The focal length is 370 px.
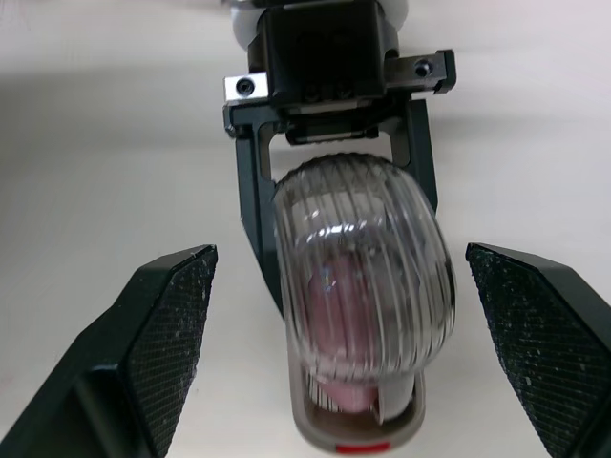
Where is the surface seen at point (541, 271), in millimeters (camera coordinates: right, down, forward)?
(46, 8, 73)

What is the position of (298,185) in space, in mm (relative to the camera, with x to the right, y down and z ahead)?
(-2, -13, 106)

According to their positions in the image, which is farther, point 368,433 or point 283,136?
point 283,136

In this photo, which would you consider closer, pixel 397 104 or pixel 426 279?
pixel 426 279

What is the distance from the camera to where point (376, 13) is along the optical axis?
10.8cm

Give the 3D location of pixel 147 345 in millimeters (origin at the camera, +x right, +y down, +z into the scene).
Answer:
(-26, 19, 61)

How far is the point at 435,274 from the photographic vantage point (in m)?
0.09

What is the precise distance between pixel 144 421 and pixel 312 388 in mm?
65

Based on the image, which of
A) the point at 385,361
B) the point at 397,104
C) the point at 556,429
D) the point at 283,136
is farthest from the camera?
the point at 283,136

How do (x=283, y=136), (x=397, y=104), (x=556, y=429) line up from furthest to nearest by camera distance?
(x=283, y=136), (x=397, y=104), (x=556, y=429)

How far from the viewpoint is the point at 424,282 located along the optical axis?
93 millimetres

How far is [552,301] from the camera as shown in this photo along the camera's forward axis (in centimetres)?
6.8

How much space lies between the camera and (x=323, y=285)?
0.09 m

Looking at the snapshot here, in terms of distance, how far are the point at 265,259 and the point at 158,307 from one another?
6.5 cm

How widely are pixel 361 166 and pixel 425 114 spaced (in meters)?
0.04

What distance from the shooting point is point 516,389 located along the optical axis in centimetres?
8.2

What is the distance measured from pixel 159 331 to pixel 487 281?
76mm

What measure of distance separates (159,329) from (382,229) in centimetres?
5.7

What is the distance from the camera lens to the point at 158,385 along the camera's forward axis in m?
0.07

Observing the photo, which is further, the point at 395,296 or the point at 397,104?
the point at 397,104

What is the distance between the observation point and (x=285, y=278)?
3.94 inches

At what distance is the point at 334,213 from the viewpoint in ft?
0.32
